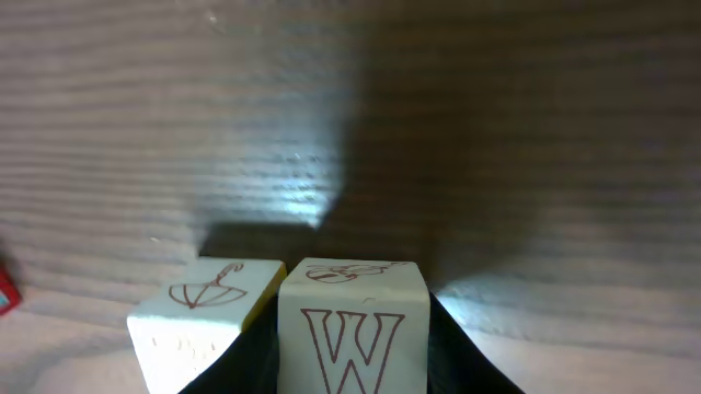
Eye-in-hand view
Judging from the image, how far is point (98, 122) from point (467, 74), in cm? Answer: 10.2 centimeters
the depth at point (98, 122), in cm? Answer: 10.2 centimeters
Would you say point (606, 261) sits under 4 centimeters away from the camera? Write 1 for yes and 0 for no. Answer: 0
